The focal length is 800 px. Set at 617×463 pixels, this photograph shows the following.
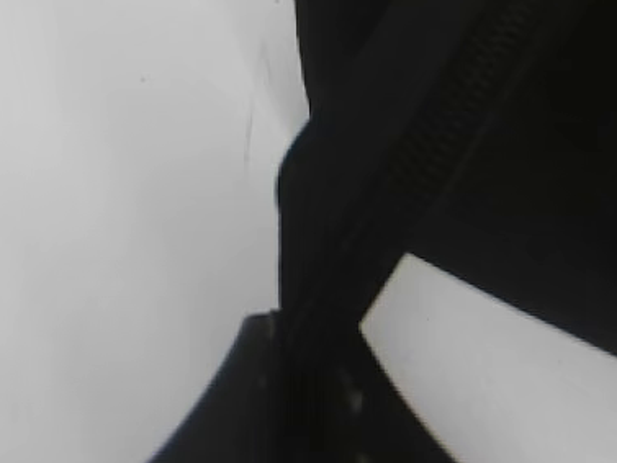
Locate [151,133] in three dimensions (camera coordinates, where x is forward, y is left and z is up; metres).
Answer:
(0.286, 0.057, 0.035)

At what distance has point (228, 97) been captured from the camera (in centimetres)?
28.4

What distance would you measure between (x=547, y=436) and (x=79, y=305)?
151 mm

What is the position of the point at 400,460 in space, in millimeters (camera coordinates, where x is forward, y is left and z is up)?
(82, -9, -23)

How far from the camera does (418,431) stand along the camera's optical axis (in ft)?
0.29

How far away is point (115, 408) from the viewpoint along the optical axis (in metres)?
0.26

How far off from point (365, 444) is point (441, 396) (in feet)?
0.52

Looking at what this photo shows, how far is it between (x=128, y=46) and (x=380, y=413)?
0.24 meters

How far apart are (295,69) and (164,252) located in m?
0.08

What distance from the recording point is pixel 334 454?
0.285ft

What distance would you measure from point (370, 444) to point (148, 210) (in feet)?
0.66

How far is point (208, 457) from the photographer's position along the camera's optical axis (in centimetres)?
8.2

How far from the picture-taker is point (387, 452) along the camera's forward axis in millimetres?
84

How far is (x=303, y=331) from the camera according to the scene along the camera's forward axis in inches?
4.24

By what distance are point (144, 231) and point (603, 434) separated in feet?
0.50

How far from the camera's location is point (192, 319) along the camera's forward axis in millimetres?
260

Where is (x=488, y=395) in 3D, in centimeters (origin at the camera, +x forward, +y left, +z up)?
(23.6, -5.1, -4.6)

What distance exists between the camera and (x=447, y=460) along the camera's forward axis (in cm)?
8.3
